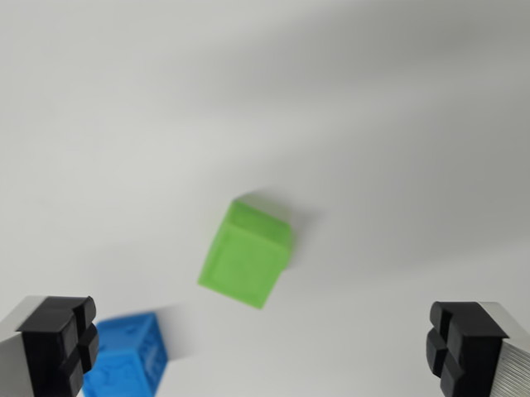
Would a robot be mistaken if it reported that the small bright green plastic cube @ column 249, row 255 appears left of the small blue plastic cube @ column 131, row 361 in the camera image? yes
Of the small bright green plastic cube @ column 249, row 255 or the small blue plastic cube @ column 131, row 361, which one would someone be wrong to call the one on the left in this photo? the small bright green plastic cube
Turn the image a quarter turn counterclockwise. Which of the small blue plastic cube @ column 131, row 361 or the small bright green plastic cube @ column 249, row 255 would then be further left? the small bright green plastic cube
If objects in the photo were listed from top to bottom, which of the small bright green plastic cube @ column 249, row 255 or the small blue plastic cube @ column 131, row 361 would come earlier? the small bright green plastic cube
